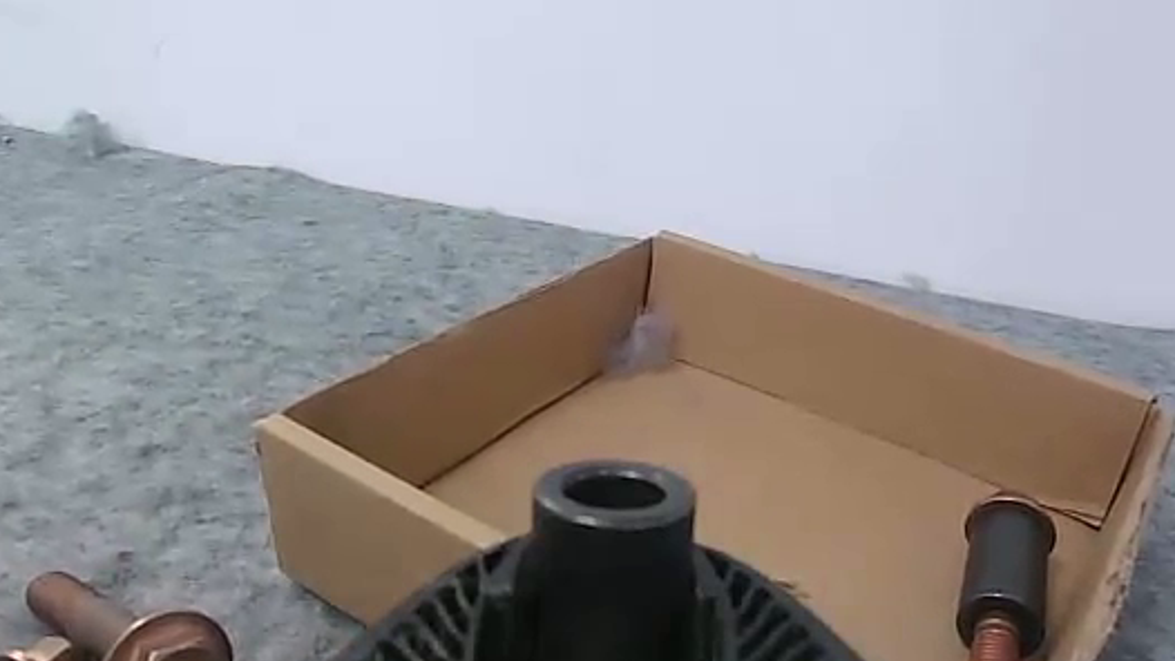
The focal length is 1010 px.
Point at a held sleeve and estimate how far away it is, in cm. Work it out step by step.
Position in the image: (610, 635)
Edges: (532, 628), (690, 633)
Apparent size = sqrt((690 - 532)^2 + (633 - 628)^2) = 158 px
Actual size: about 1.8 cm
Distance from the camera = focal length * actual size / apparent size = 1010 * 1.8 / 158 = 11.5 cm
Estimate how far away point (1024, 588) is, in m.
0.205
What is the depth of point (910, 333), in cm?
26.8
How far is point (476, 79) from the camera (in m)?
0.443
